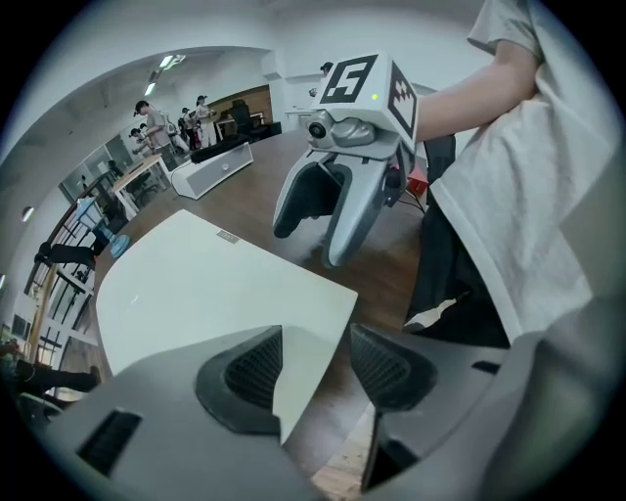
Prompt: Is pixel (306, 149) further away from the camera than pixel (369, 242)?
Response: yes

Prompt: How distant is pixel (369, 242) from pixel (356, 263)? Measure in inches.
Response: about 2.0 in

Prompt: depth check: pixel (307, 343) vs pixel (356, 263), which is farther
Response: pixel (356, 263)

